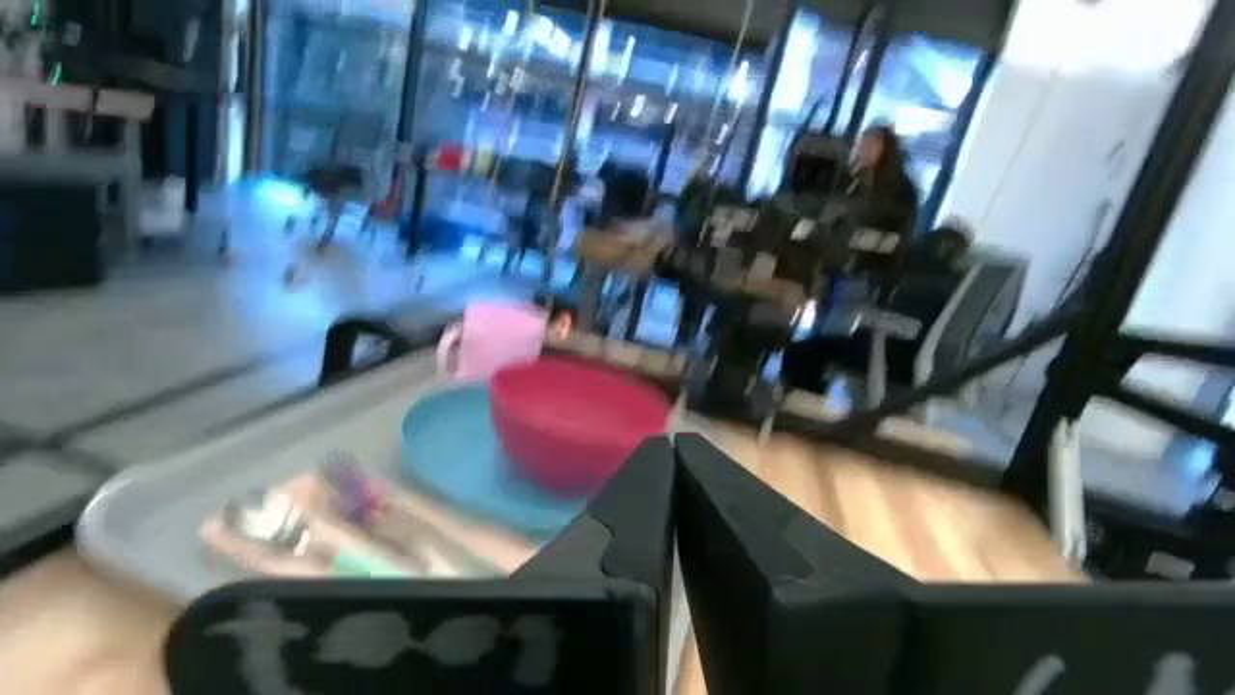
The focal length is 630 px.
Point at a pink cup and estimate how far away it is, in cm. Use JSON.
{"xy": [494, 338], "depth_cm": 67.0}
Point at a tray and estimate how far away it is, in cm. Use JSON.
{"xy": [147, 512], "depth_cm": 37.7}
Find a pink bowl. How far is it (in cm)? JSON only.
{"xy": [603, 414], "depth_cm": 56.4}
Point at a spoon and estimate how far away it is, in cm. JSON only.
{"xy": [263, 518], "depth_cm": 39.0}
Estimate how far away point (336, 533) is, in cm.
41.0
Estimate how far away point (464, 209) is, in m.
4.532
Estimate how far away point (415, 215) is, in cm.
464.9
